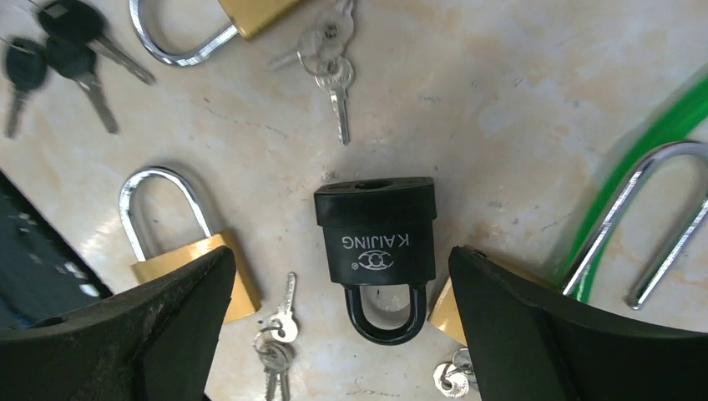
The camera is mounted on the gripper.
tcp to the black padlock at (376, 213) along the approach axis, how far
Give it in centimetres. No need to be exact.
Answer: Roughly 2 centimetres ahead of the tips.
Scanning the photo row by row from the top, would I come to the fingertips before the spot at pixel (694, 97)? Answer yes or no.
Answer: No.
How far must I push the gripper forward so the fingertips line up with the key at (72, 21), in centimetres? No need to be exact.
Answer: It's 12 centimetres.
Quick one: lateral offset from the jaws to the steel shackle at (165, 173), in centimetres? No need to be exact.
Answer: Estimate: 10 centimetres to the left.
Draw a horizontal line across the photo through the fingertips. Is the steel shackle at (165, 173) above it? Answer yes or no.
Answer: Yes.
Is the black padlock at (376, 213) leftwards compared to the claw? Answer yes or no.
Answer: No.
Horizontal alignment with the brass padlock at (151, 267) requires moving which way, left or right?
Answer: Confirmed: left.
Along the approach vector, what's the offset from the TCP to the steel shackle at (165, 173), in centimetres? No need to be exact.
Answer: 6 centimetres forward.
